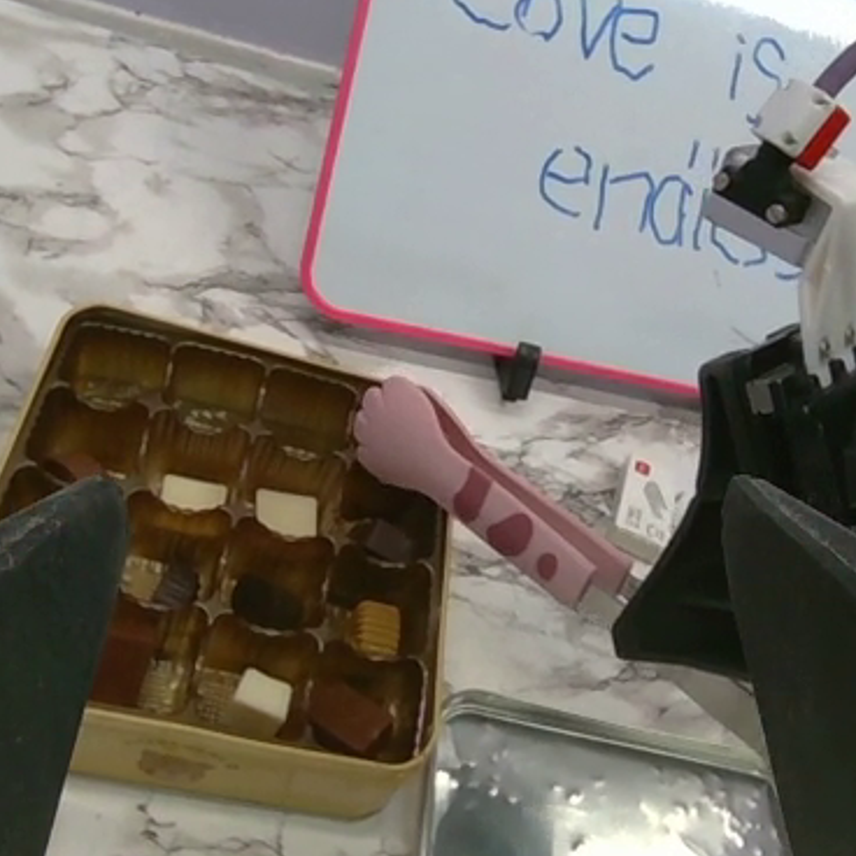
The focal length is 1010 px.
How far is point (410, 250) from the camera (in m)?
0.54
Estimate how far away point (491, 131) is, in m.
0.54
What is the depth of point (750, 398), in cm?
28.5
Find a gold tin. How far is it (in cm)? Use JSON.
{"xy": [161, 401], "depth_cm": 42.3}
